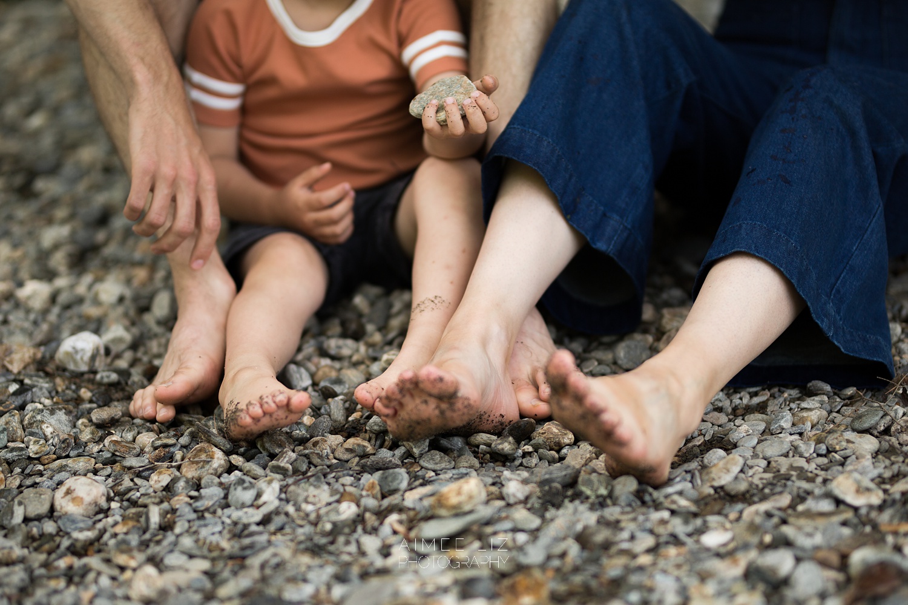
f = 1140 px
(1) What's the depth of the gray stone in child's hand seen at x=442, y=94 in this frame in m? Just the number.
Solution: 1.43
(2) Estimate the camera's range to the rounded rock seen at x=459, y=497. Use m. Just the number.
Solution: 1.18
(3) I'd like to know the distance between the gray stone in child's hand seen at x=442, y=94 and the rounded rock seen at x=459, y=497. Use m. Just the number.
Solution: 0.53
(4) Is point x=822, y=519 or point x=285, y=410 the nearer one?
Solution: point x=822, y=519
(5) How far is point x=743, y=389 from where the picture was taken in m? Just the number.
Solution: 1.45
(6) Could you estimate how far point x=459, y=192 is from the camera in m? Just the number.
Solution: 1.55
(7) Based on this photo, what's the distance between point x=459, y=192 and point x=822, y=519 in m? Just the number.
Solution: 0.66
